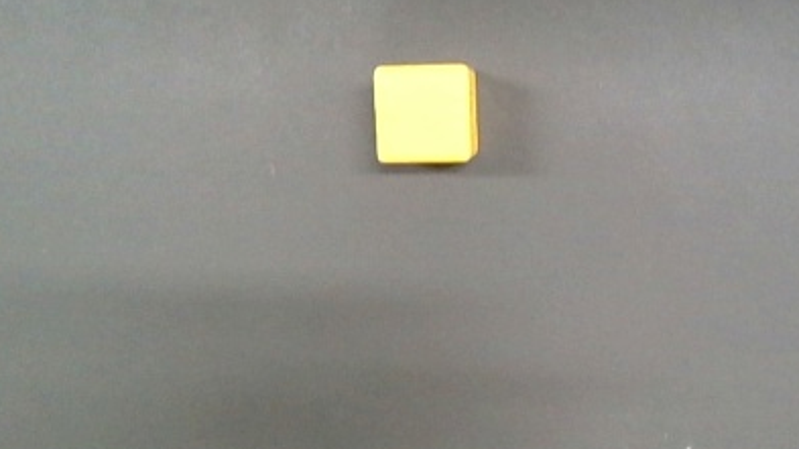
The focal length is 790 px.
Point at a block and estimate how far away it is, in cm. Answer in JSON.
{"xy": [427, 124], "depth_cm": 41.3}
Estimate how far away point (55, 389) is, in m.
0.51
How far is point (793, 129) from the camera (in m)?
0.46
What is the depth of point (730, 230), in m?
0.47
